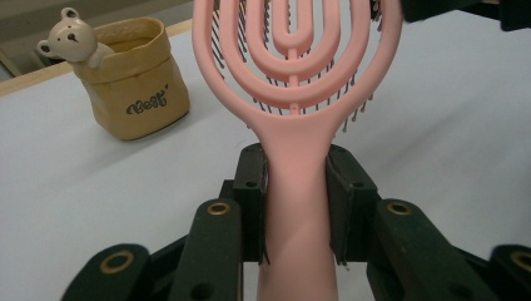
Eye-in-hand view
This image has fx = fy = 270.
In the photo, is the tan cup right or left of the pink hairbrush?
left
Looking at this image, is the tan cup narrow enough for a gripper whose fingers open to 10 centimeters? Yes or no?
Yes.
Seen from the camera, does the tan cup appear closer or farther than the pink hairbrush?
farther
